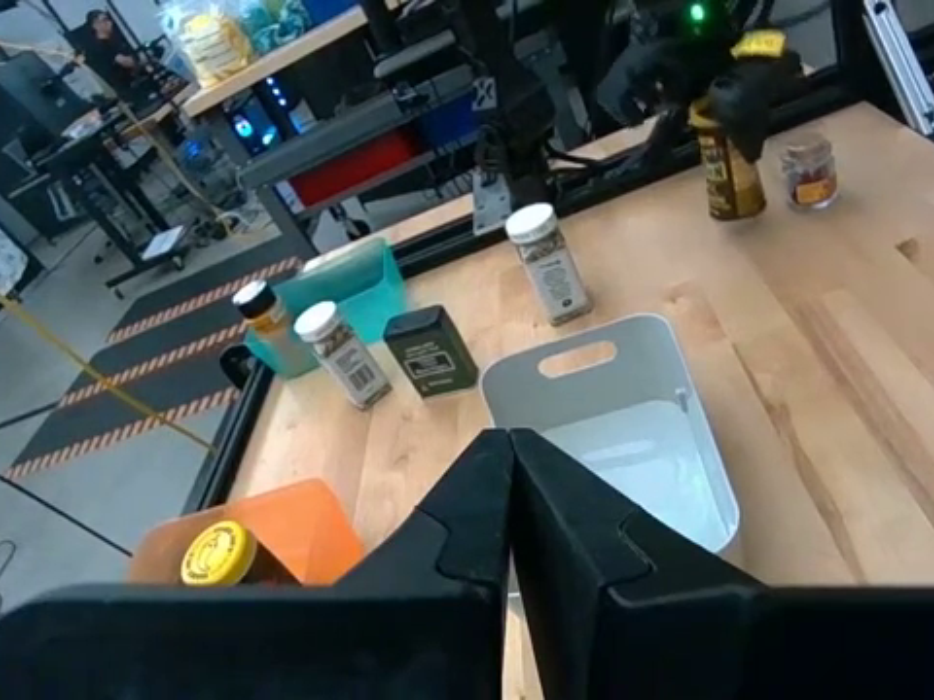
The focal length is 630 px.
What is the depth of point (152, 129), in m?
3.785
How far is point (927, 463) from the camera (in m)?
0.355
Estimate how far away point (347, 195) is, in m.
2.512
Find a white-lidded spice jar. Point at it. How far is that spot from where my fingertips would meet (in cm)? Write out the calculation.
Where the fingertips would meet: pixel (505, 466), depth ≈ 11.0 cm
White-lidded spice jar: pixel (534, 234), depth ≈ 54.5 cm
Forward = object depth − fingertip depth = 54.5 − 11.0 = 43.5 cm
Right of the fingertips ≈ 6.5 cm
Down from the fingertips ≈ -12.4 cm
Straight-line distance = √(forward² + right² + down²) = √(43.5² + 6.5² + (-12.4)²) = 45.7 cm
